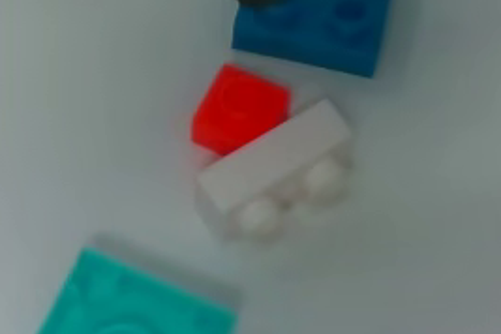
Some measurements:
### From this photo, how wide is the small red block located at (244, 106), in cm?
1.5 cm

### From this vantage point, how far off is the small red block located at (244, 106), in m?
0.230 m

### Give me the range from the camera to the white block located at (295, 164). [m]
0.219 m

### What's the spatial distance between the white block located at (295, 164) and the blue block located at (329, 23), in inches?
1.4 in

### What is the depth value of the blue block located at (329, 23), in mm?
240 mm

